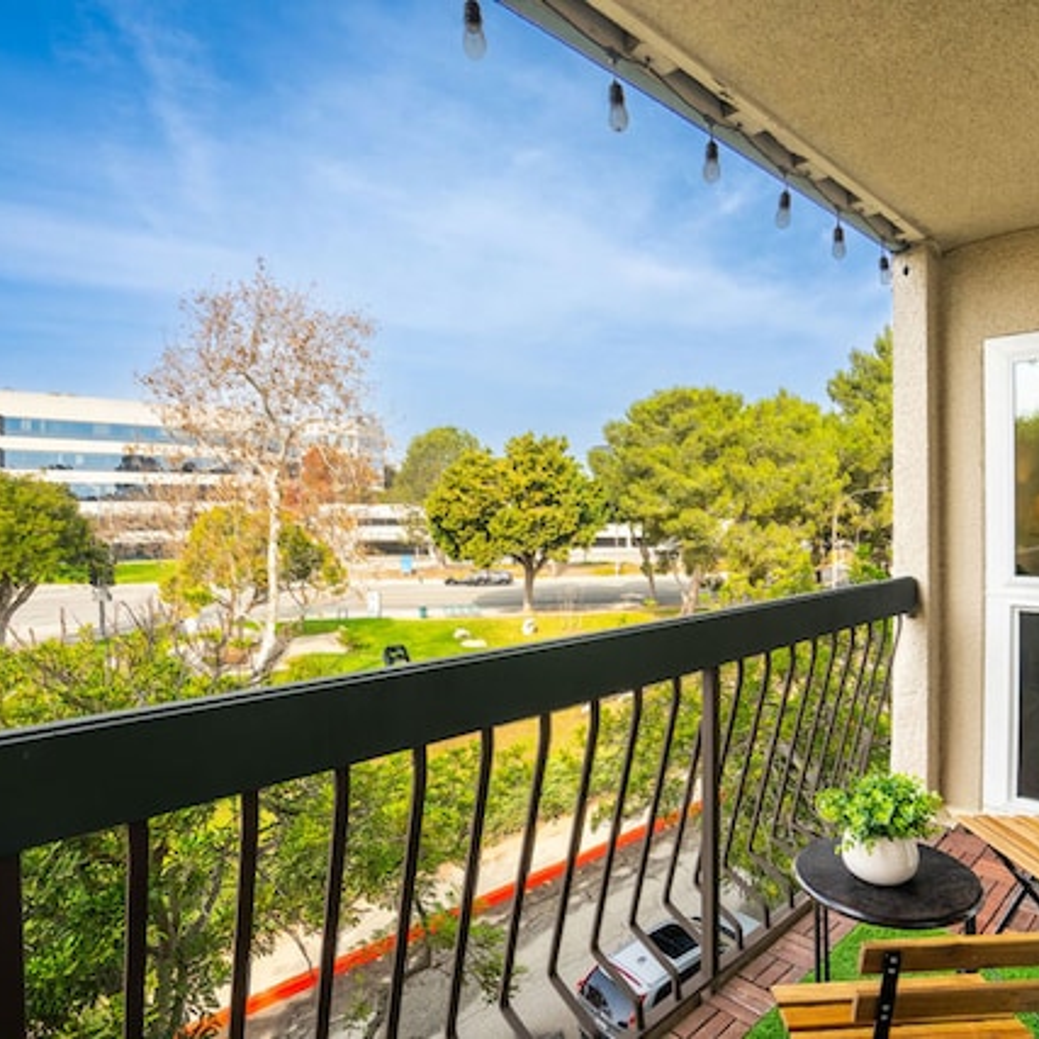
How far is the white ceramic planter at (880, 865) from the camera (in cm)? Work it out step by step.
Opposite edges: (840, 858), (920, 858)
True span ≈ 20.4 cm
Span in pixels = 920 − 840 = 80 px
Focal length ≈ 690 px
Distance from the camera = focal length × true span ÷ span in pixels = 690 × 20.4 ÷ 80 = 175.9 cm
